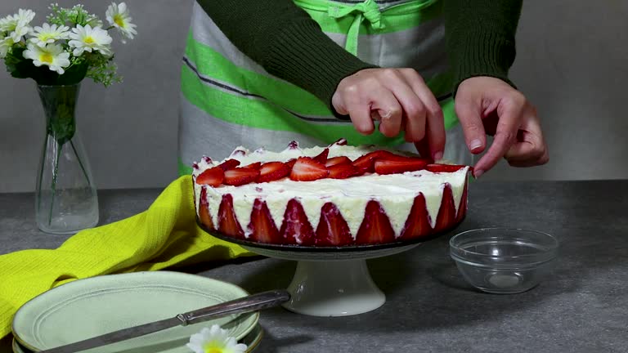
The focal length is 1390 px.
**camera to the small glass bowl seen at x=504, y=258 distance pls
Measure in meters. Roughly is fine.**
approx. 1.3 meters

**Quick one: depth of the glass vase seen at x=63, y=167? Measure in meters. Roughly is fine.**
approx. 1.6 meters

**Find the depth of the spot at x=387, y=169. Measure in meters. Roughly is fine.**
approx. 1.3 meters

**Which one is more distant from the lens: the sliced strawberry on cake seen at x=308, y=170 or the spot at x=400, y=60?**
the spot at x=400, y=60

